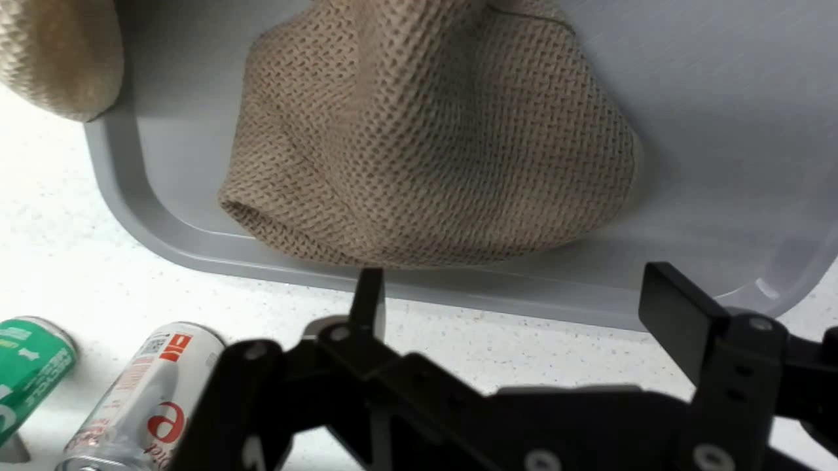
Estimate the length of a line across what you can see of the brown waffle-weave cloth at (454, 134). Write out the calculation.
Real span ≈ 19.3 cm
Opposite edges: (236, 134), (633, 134)
Apparent span = 633 - 236 = 397 px
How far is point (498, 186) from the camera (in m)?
0.220
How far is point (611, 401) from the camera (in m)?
0.090
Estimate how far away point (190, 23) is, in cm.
23.4
